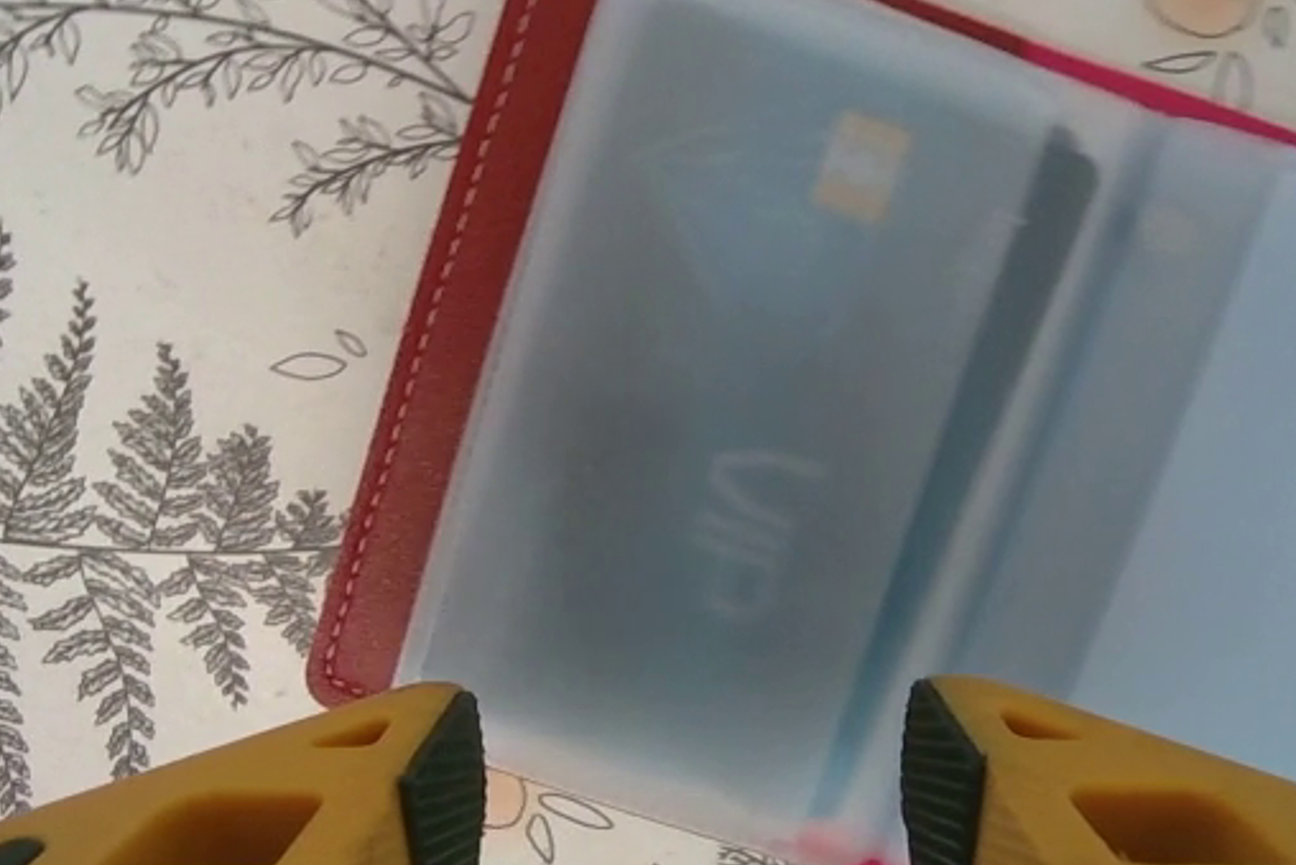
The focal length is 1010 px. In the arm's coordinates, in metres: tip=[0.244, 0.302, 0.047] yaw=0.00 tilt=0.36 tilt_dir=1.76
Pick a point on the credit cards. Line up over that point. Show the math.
Credit cards: at (738, 368)
Spot straight below the gripper: (712, 618)
Offset right in the picture: about 0.004 m
Offset up in the picture: about 0.031 m
Picture right, in the arm's axes = (cos(yaw), sin(yaw)) = (cos(0.00), sin(0.00)) = (1.000, 0.000)
Picture up, in the arm's axes = (-sin(yaw), cos(yaw)) = (0.000, 1.000)
Move = offset right * picture right + offset up * picture up = 0.004 * (1.000, 0.000) + 0.031 * (0.000, 1.000) = (0.004, 0.031) m
Goal = tip + move = (0.244, 0.302) + (0.004, 0.031) = (0.248, 0.333) m
Distance to move = sqrt(0.004^2 + 0.031^2) = 0.031 m
Lined up before the move (within 0.02 m)? 0.031 >= 0.02, so no
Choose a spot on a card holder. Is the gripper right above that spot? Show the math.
Card holder: at (447, 304)
Spot straight below the gripper: (712, 618)
Offset right in the picture: about -0.032 m
Offset up in the picture: about 0.039 m
Picture right, in the arm's axes = (cos(yaw), sin(yaw)) = (cos(0.00), sin(0.00)) = (1.000, 0.000)
Picture up, in the arm's axes = (-sin(yaw), cos(yaw)) = (0.000, 1.000)
Move = offset right * picture right + offset up * picture up = -0.032 * (1.000, 0.000) + 0.039 * (0.000, 1.000) = (-0.032, 0.039) m
Goal = tip + move = (0.244, 0.302) + (-0.032, 0.039) = (0.212, 0.341) m
Distance to move = sqrt((-0.032)^2 + 0.039^2) = 0.050 m
Lined up (within 0.02 m)? 0.050 >= 0.02, so no
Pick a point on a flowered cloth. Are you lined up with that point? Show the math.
Flowered cloth: at (100, 139)
Spot straight below the gripper: (712, 618)
Offset right in the picture: about -0.076 m
Offset up in the picture: about 0.060 m
Picture right, in the arm's axes = (cos(yaw), sin(yaw)) = (cos(0.00), sin(0.00)) = (1.000, 0.000)
Picture up, in the arm's axes = (-sin(yaw), cos(yaw)) = (0.000, 1.000)
Move = offset right * picture right + offset up * picture up = -0.076 * (1.000, 0.000) + 0.060 * (0.000, 1.000) = (-0.076, 0.060) m
Goal = tip + move = (0.244, 0.302) + (-0.076, 0.060) = (0.168, 0.362) m
Distance to move = sqrt((-0.076)^2 + 0.060^2) = 0.097 m
Lined up (within 0.02 m)? 0.097 >= 0.02, so no
